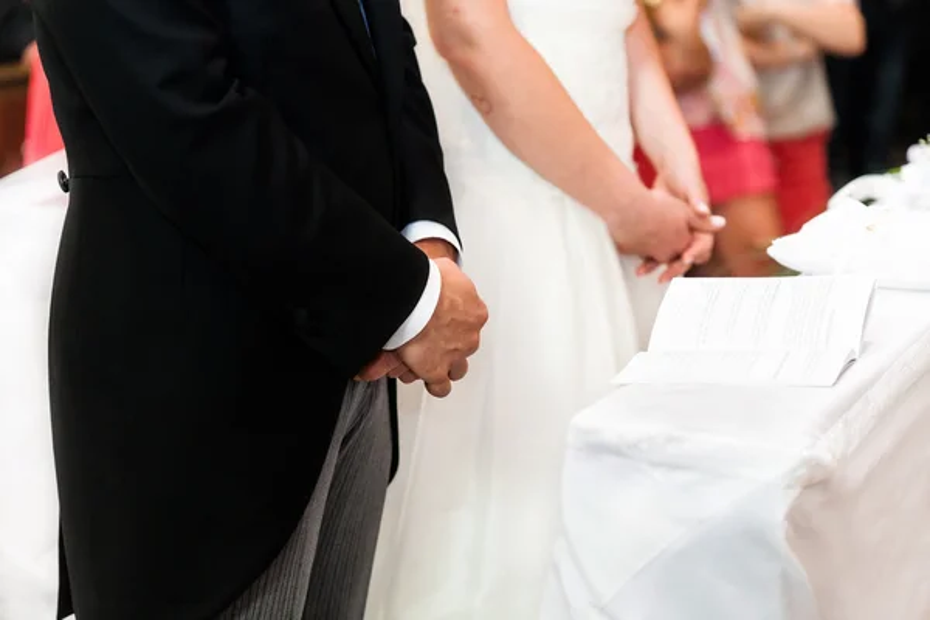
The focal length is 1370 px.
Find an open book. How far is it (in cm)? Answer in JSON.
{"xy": [755, 332], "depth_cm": 123.6}
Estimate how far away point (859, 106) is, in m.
1.668
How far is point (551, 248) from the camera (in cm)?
162.6
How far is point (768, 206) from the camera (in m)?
1.707
